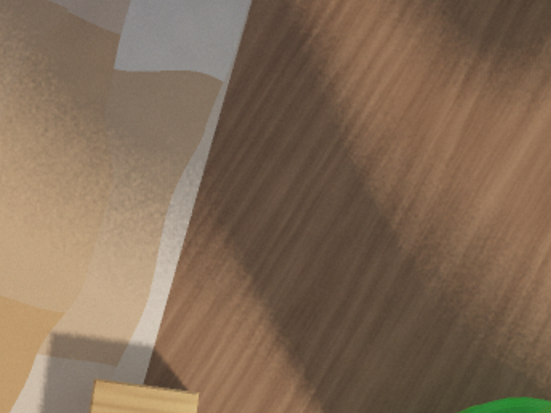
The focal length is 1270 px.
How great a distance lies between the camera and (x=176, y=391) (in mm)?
514

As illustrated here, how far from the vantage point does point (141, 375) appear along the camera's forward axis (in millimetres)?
546

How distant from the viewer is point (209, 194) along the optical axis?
56.8cm

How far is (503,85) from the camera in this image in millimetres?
595
